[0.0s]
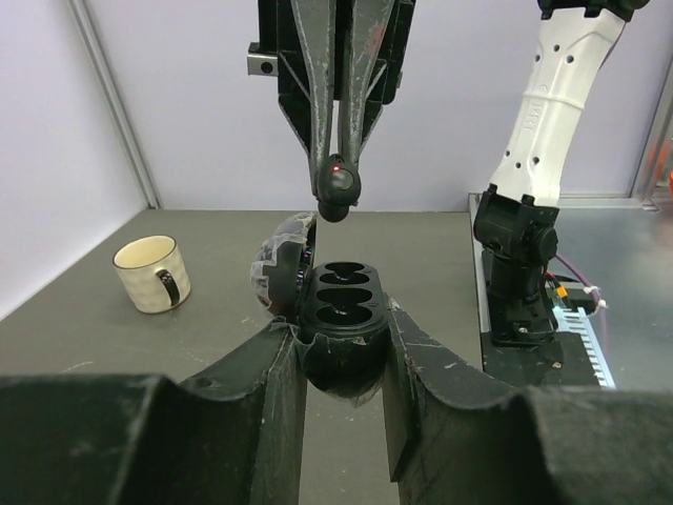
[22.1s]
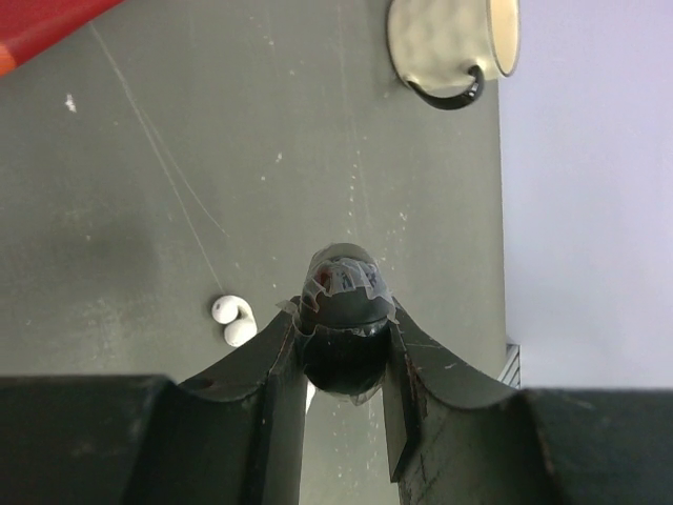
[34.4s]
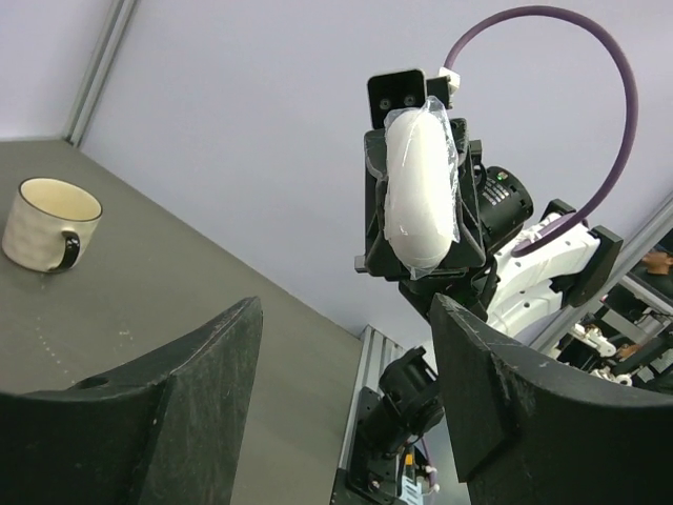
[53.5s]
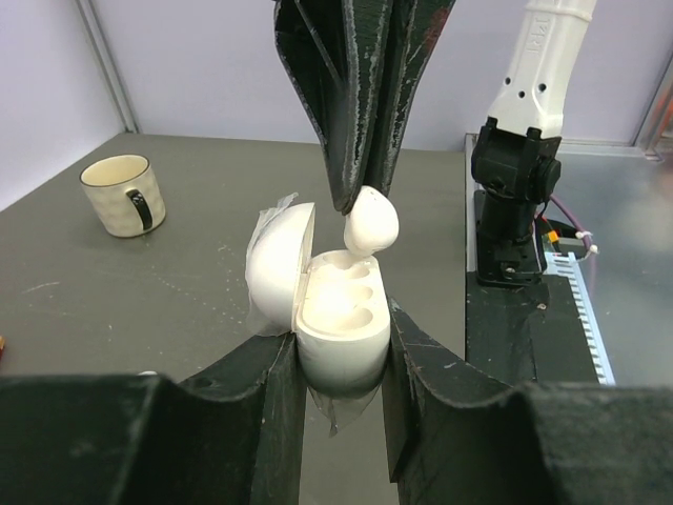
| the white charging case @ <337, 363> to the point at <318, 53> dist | 11.9 cm |
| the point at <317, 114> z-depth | 15.2 cm |
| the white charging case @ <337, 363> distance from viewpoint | 9.5 cm |
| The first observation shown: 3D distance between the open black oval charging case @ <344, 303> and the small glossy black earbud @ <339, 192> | 4.2 cm |
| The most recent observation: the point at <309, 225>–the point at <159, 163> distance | 71.7 cm |
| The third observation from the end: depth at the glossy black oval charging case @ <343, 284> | 11.2 cm |
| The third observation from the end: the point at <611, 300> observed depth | 64.6 cm |
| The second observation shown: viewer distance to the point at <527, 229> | 69.0 cm |
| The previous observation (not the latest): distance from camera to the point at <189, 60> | 77.6 cm |
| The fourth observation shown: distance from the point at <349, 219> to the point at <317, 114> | 4.7 cm |
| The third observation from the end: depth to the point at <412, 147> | 39.1 cm |
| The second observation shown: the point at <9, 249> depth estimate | 14.4 cm |
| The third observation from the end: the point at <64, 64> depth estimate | 15.5 cm |
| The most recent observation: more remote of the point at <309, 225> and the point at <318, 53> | the point at <318, 53> |
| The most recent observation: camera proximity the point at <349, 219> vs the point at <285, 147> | the point at <349, 219> |
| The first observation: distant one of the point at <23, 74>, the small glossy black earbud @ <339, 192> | the point at <23, 74> |
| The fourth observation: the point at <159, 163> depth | 74.7 cm |
